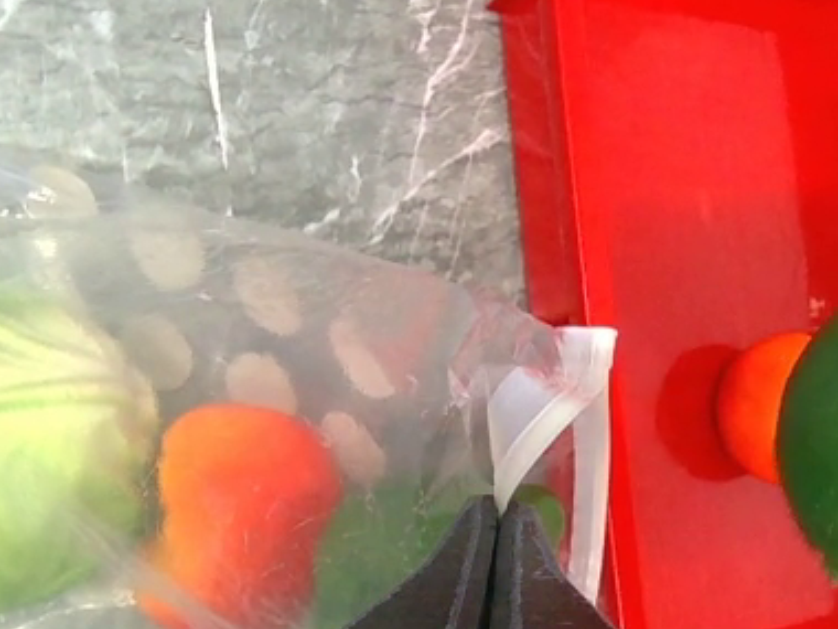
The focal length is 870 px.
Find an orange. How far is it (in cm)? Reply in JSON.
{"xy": [755, 378], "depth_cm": 41.7}
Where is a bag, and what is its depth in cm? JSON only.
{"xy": [142, 424], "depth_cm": 27.2}
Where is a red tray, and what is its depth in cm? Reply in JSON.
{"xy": [759, 69], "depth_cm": 47.5}
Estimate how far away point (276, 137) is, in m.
0.347
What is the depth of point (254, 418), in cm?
29.4
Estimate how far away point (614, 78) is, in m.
0.427
